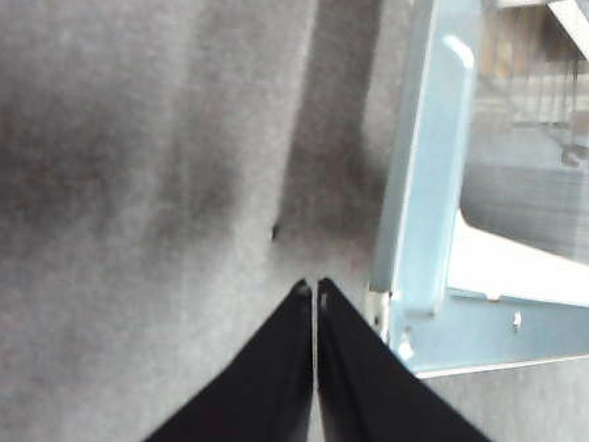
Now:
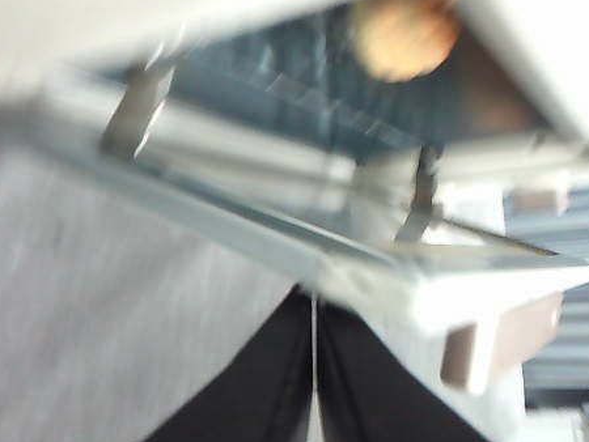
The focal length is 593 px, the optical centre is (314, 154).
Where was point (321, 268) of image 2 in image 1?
moved
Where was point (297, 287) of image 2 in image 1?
on the gripper
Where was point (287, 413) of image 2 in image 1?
on the gripper
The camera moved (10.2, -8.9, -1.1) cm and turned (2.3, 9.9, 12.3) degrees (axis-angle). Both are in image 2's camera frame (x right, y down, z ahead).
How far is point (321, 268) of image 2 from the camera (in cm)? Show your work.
Match in image 1: it moved, so can't triangulate
Depth: about 10.5 cm
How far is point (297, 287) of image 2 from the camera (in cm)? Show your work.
Match in image 1: it moves with the camera, so can't triangulate
Depth: about 11.4 cm
